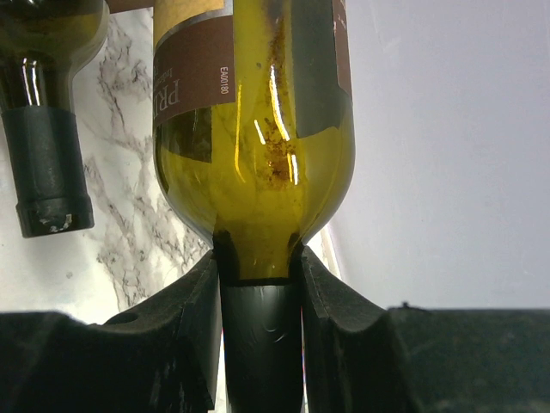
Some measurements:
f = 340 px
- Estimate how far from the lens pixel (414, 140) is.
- 315 millimeters
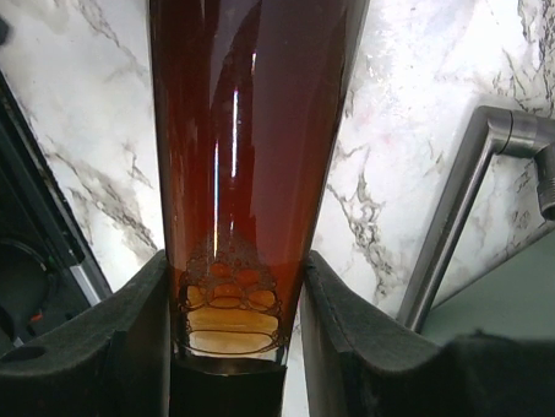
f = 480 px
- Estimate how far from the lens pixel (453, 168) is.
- 307 millimeters
